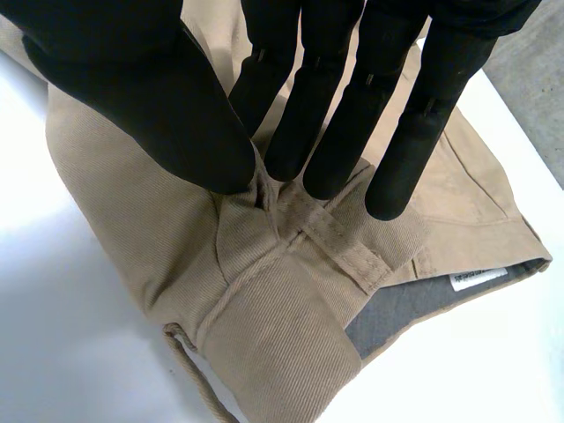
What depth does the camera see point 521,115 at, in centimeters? I'd estimate 62.6 centimeters.
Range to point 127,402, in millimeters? 139 millimeters, roughly.
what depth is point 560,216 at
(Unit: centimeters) Close to 52.3 centimeters.
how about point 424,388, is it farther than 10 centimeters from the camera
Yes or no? yes
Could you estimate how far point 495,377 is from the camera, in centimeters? About 25.7 centimeters.
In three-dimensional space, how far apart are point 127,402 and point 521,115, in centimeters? Around 74.2 centimeters, point to point.
